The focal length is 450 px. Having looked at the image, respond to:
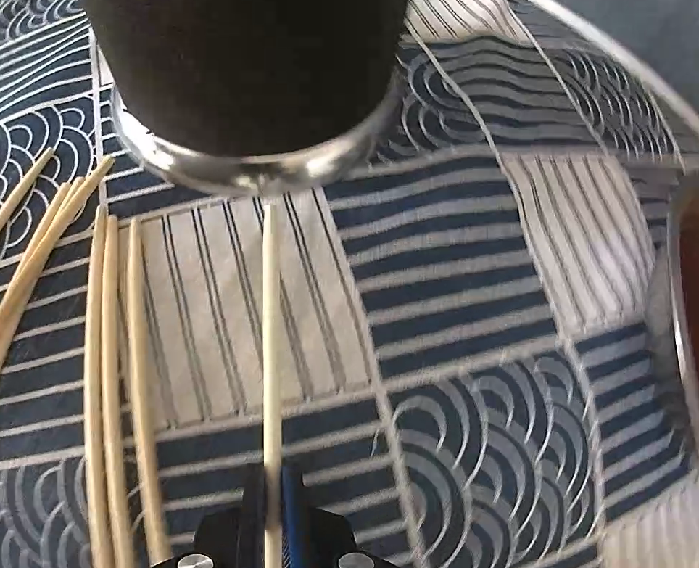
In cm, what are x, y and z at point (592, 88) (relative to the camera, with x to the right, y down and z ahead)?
(12.3, -10.0, 18.1)

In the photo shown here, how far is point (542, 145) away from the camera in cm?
15.9

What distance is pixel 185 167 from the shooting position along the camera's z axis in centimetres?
12.3

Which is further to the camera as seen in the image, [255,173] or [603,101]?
[603,101]

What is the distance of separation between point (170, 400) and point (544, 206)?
0.452 feet

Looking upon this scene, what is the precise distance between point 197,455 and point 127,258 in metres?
0.061

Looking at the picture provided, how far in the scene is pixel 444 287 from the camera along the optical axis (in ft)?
0.429

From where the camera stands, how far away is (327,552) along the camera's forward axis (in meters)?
0.077

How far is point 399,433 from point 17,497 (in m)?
0.112

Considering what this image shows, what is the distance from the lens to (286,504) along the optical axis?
0.092 m

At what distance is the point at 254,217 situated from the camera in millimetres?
129

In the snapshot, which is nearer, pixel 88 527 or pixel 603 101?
pixel 88 527

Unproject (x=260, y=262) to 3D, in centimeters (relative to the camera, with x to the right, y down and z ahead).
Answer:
(-2.5, -0.6, 12.5)

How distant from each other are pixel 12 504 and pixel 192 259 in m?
0.092

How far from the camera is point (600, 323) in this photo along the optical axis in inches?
5.39

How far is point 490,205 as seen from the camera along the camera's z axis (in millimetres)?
144

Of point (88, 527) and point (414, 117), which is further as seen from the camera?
point (414, 117)
